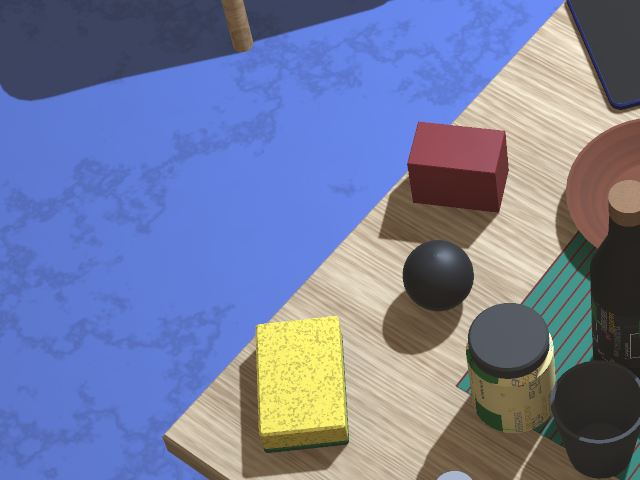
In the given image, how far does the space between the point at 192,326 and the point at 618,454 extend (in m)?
0.985

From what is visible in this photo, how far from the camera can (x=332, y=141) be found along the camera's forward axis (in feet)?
8.467

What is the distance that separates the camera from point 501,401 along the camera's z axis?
1.569 metres

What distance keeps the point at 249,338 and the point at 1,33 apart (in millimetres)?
641

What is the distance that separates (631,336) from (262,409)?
1.001 ft

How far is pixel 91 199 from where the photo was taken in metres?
2.577

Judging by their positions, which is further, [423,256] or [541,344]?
[423,256]

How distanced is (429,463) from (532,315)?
15.3 centimetres

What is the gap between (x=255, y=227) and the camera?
2.517 meters

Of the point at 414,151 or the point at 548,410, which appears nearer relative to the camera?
the point at 548,410

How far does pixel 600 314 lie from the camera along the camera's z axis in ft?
5.075

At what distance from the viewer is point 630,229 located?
146.0 cm

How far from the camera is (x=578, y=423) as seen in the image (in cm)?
159.7

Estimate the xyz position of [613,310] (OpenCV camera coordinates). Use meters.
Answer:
(0.225, 0.054, 1.528)

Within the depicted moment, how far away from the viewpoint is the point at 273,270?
97.46 inches

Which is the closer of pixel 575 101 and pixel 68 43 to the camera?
pixel 575 101

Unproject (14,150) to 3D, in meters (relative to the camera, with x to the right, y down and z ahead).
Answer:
(-0.405, -0.119, 2.642)
